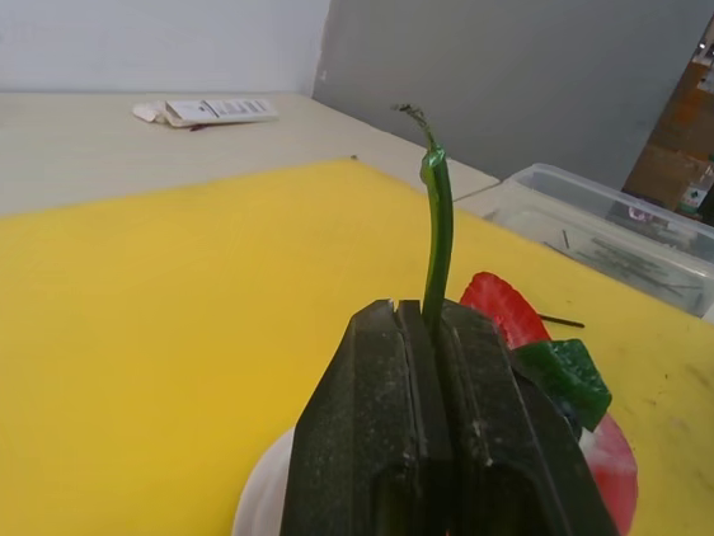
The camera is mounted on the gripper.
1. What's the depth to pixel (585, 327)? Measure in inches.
13.1 inches.
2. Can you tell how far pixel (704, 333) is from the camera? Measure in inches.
14.5 inches.
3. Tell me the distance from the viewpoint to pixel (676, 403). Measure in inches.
10.9 inches.
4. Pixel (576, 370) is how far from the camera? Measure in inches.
4.4 inches.
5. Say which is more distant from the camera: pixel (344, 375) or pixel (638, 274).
Pixel (638, 274).
